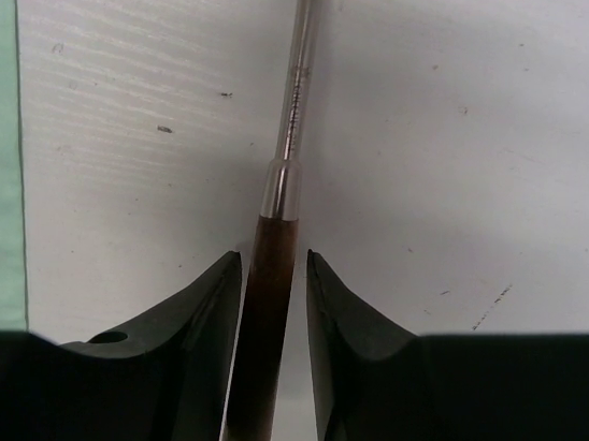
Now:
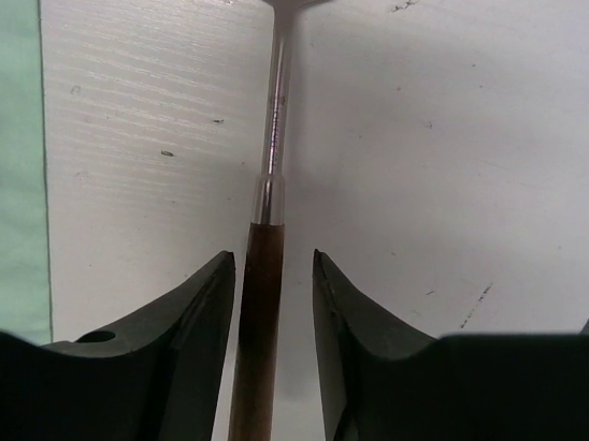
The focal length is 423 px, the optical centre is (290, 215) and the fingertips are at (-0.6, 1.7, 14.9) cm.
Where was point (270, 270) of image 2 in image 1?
[281, 272]
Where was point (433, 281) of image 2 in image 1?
[449, 280]
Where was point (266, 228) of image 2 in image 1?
[278, 223]
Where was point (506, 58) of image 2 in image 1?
[559, 38]
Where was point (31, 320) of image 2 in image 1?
[3, 309]
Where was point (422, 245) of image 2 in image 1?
[442, 242]
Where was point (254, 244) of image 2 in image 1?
[262, 241]
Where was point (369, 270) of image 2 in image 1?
[383, 269]
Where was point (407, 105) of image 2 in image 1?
[443, 87]
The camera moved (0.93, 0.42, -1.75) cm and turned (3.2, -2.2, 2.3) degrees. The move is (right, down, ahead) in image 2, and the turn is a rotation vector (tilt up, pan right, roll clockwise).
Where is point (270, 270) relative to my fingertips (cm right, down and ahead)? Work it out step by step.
Same point in image 1: (281, 272)
Lens distortion: small
Corrected for the turn = (281, 272) rotated by (-3.2, 2.2, -2.3) degrees = (300, 296)
Disparity in x = 300 - 270 = 30 px
Pixels from centre = 300 - 290 = 10 px
Depth = (focal length * move right - pixels from centre * move ahead) / disparity = (423 * 0.93 - 10 * (-1.75)) / 30 = (393.39 - (-17.5)) / 30 = 410.89 / 30 = 13.7 cm
Right of the camera = (x - centre x) * depth / focal length = (270 - 290) * 13.7 / 423 = -0.6 cm
Down from the camera = (y - centre y) * depth / focal length = (270 - 215) * 13.7 / 423 = 1.8 cm
Offset = (right, down, depth) - fingertips = (-0.6, 1.8, 13.7) - (-0.6, 1.7, 14.9) = (0.0, 0.1, -1.2) cm
Between the fingers? yes
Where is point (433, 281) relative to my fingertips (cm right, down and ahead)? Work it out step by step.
Same point in image 1: (449, 280)
Lens distortion: small
Corrected for the turn = (449, 280) rotated by (-3.2, 2.2, -2.3) degrees = (473, 299)
Disparity in x = 473 - 433 = 40 px
Pixels from centre = 473 - 290 = 183 px
Depth = (focal length * move right - pixels from centre * move ahead) / disparity = (423 * 0.93 - 183 * (-1.75)) / 40 = (393.39 - (-320.25)) / 40 = 713.64 / 40 = 17.8 cm
Right of the camera = (x - centre x) * depth / focal length = (433 - 290) * 17.8 / 423 = 6.0 cm
Down from the camera = (y - centre y) * depth / focal length = (281 - 215) * 17.8 / 423 = 2.8 cm
Offset = (right, down, depth) - fingertips = (6.0, 2.8, 17.8) - (-0.6, 1.7, 14.9) = (6.6, 1.1, 2.9) cm
Between the fingers? no
